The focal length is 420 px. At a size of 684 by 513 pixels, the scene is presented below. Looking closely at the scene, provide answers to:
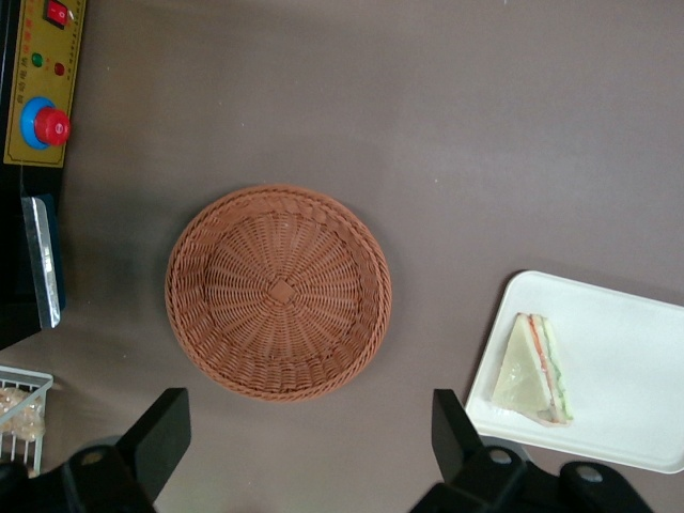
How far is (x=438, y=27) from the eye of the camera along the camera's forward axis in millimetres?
520

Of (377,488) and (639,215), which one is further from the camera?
(377,488)

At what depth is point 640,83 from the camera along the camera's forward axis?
1.760 feet

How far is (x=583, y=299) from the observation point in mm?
596

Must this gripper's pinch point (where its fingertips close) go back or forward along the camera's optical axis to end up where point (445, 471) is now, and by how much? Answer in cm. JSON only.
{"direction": "back", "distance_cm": 3.5}

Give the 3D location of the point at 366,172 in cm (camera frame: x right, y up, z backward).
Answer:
(2.8, 12.0, -55.6)

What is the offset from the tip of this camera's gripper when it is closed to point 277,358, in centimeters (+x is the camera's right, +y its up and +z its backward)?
(-8.5, -8.6, -43.3)

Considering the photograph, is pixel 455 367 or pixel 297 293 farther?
pixel 455 367

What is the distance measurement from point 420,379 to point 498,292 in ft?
0.571

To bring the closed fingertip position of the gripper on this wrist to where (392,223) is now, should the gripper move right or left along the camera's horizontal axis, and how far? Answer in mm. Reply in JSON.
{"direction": "right", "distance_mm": 78}

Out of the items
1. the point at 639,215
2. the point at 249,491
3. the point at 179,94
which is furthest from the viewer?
the point at 249,491

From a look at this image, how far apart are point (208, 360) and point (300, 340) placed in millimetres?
128

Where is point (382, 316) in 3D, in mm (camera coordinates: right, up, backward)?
(48, -71, -539)

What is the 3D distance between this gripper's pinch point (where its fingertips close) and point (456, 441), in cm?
6.6

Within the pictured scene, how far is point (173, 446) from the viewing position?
135 millimetres

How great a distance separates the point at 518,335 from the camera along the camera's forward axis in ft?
1.954

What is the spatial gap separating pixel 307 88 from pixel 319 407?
0.457m

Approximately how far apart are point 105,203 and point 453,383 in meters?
0.561

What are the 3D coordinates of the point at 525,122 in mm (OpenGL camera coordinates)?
(238, 185, -545)

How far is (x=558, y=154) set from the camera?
554mm

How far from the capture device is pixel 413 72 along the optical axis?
20.88 inches

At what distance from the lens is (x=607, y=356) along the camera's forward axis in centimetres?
61.5

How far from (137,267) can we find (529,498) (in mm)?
591

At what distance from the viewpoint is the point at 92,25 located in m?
0.515

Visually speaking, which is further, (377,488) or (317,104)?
(377,488)

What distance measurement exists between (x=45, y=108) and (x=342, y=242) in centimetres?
37.3

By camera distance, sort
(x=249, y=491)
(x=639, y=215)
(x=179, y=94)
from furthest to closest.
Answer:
1. (x=249, y=491)
2. (x=639, y=215)
3. (x=179, y=94)
